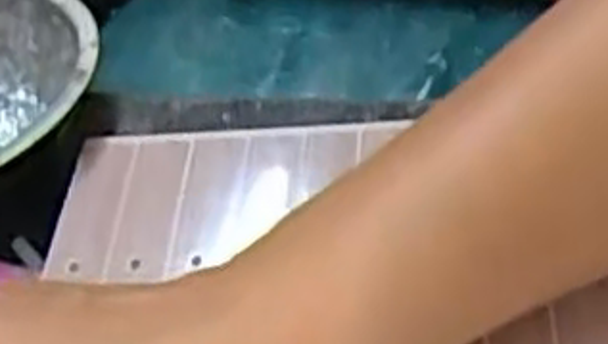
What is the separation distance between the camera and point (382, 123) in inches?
15.93

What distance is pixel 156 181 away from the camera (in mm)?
399

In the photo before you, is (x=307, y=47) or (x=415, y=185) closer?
(x=415, y=185)

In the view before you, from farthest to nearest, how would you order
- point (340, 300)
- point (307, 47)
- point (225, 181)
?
point (307, 47), point (225, 181), point (340, 300)

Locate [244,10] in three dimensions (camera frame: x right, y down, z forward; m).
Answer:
(-0.023, -0.062, 0.505)

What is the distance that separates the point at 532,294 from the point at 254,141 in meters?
0.13

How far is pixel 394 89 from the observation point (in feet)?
1.50

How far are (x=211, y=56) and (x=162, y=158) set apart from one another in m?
0.09

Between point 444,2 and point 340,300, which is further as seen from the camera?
point 444,2

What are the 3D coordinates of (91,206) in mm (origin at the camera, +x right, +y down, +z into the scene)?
(-62, 10, 391)

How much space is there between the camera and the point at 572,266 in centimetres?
30.9

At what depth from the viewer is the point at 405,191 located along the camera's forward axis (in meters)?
0.29

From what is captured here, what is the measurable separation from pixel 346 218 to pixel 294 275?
0.02 m

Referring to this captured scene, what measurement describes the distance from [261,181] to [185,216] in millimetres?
26

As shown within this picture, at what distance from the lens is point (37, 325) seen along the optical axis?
282mm

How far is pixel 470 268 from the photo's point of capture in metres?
0.29

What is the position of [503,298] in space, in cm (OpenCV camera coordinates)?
(4.6, 2.9, 29.9)

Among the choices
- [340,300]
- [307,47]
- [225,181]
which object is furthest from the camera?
[307,47]

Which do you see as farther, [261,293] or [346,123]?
[346,123]

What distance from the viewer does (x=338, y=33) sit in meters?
0.49

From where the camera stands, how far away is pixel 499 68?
0.31 meters

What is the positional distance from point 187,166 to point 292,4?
0.12 metres
